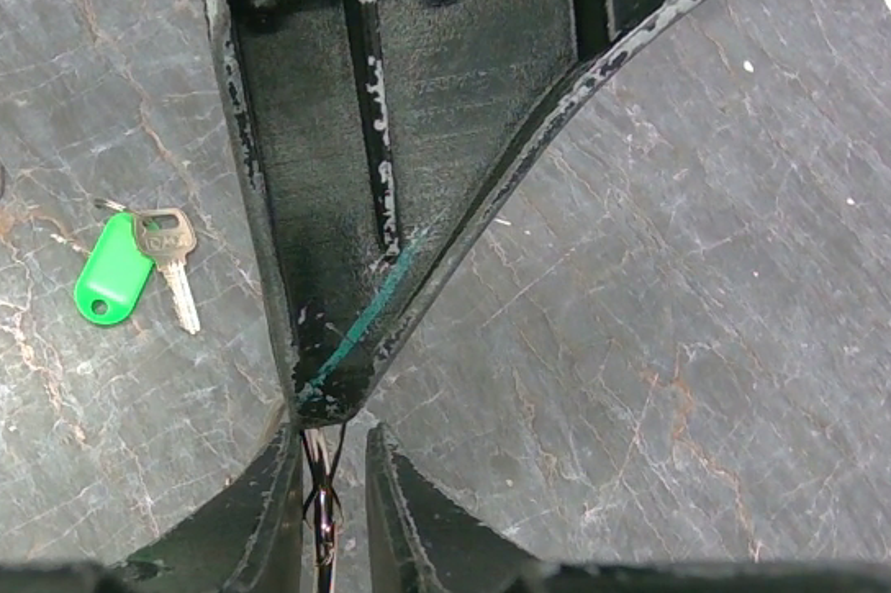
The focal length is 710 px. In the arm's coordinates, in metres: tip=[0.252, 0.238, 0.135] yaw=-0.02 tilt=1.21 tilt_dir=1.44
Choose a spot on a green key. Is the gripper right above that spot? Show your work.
Green key: pixel (117, 271)
Spot straight below the gripper: (238, 498)
Gap right in the image ≈ -0.052 m
Gap up in the image ≈ 0.083 m
Image right, in the arm's axes = (cos(yaw), sin(yaw)) = (cos(-0.02), sin(-0.02)) = (1.000, -0.020)
Image up, in the arm's axes = (-sin(yaw), cos(yaw)) = (0.020, 1.000)
Move = gap right * image right + gap up * image up = -0.052 * (1.000, -0.020) + 0.083 * (0.020, 1.000) = (-0.050, 0.084) m
New position = tip + move = (0.252, 0.238) + (-0.050, 0.084) = (0.202, 0.322) m
Distance to move = sqrt((-0.050)^2 + 0.084^2) = 0.098 m
Lined up (within 0.02 m)? 0.098 >= 0.02, so no
